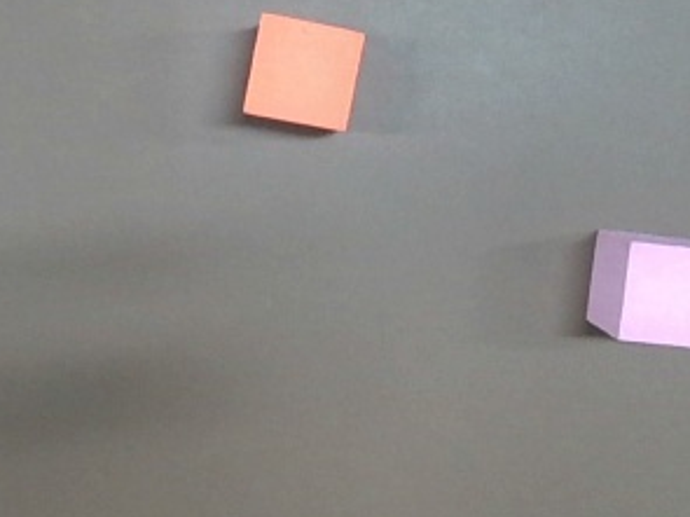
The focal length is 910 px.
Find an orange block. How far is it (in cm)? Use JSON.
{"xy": [305, 64], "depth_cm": 53.4}
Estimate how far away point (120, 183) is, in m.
0.60
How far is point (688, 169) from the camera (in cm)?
60.0
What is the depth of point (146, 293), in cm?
61.0
